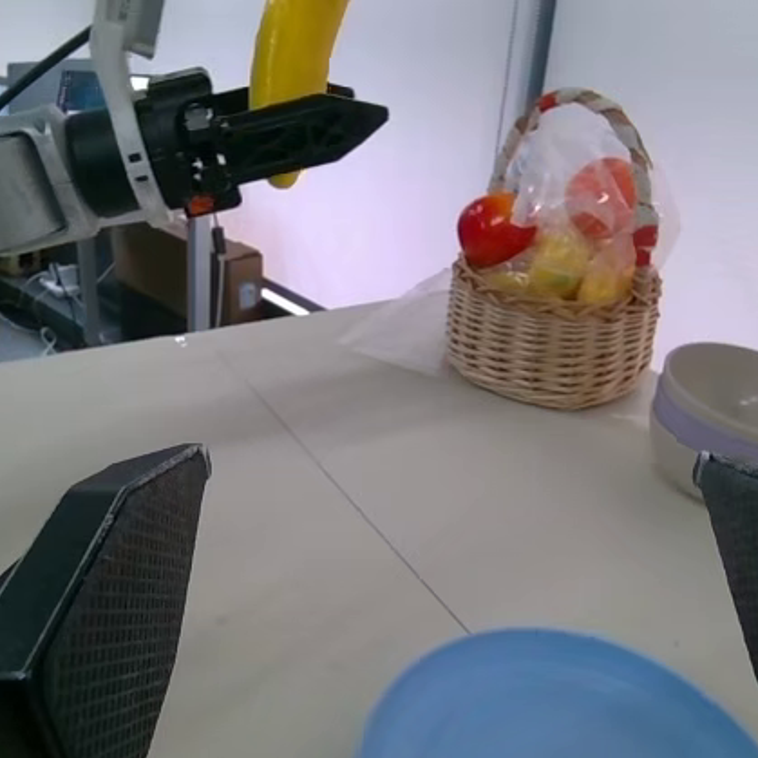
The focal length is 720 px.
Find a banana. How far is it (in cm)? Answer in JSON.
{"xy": [299, 28], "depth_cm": 31.8}
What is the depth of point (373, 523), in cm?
49.6
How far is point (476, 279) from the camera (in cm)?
62.8
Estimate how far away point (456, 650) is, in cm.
37.2
